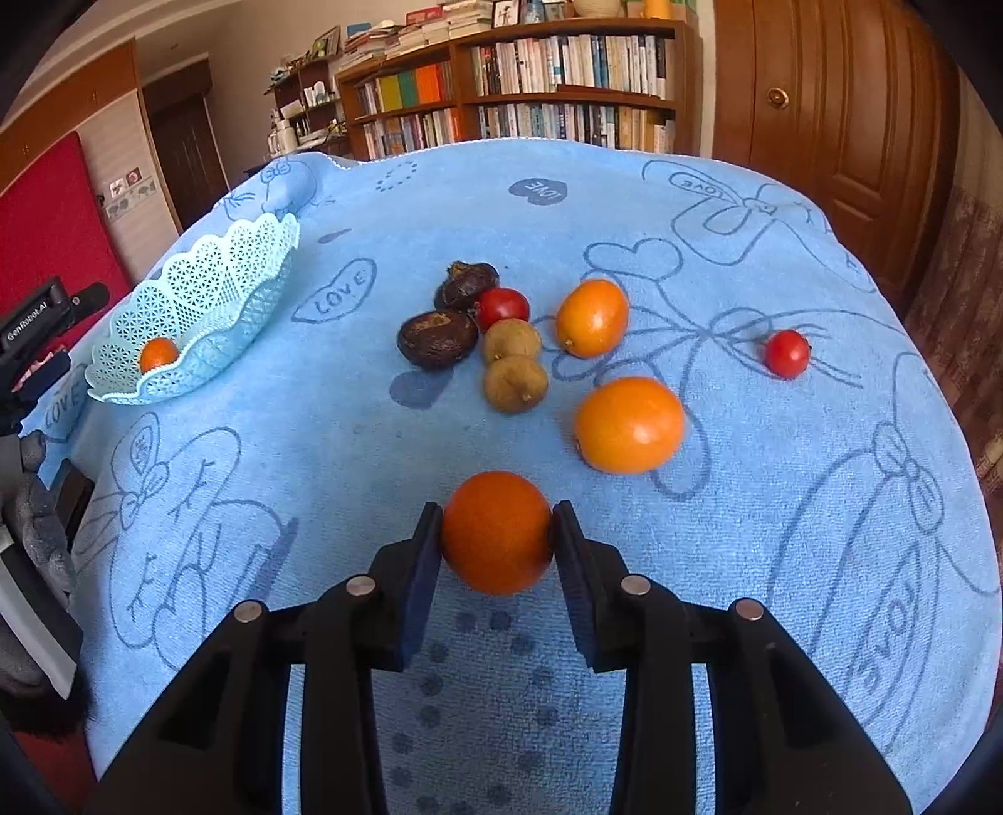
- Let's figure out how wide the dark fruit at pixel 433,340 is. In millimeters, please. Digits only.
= 40
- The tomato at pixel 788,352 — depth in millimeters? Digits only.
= 163
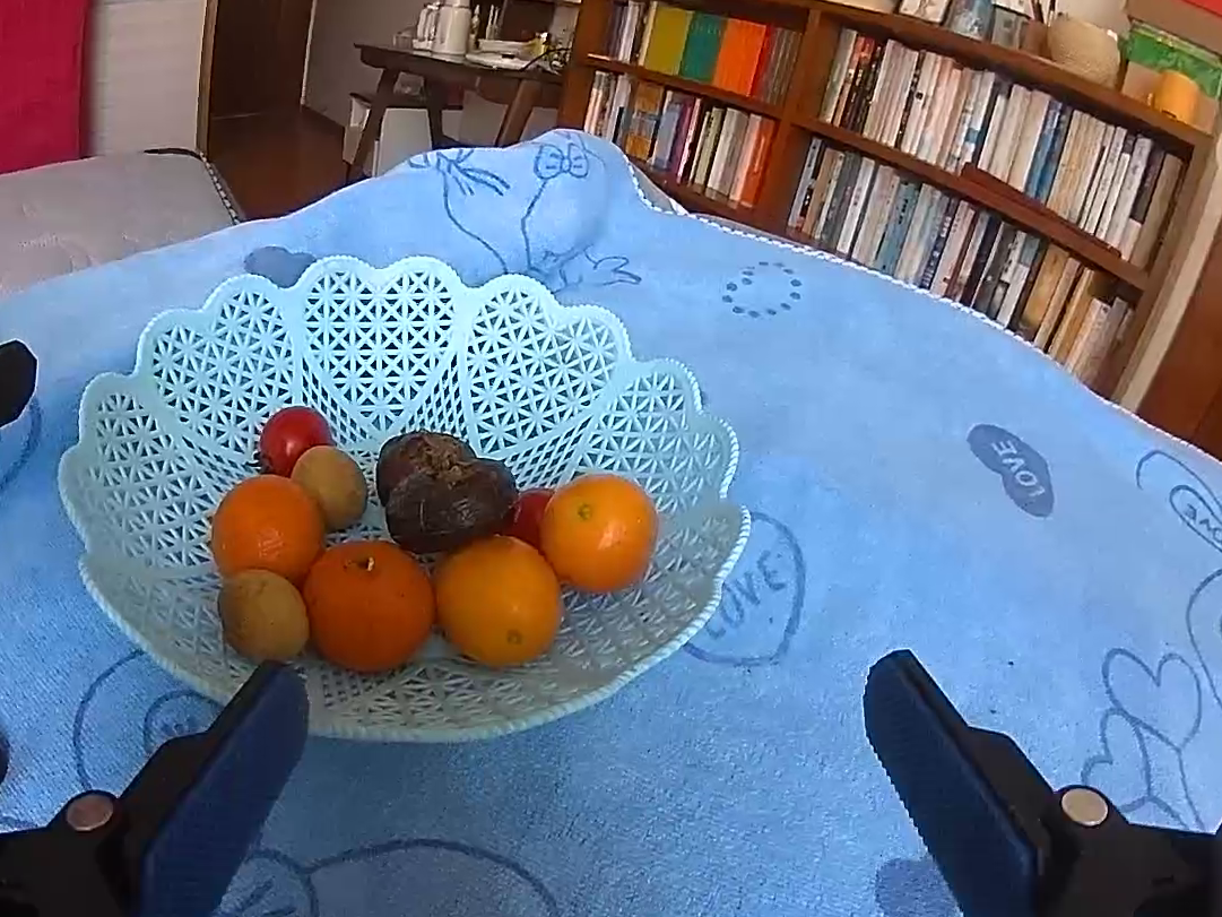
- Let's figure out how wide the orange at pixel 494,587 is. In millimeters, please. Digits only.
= 36
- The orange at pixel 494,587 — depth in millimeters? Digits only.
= 193
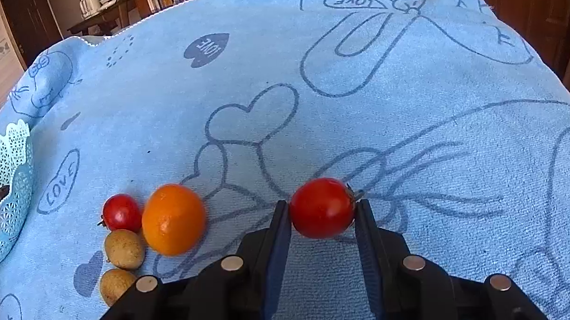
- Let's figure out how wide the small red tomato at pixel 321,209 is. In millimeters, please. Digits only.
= 25
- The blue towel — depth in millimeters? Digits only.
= 221
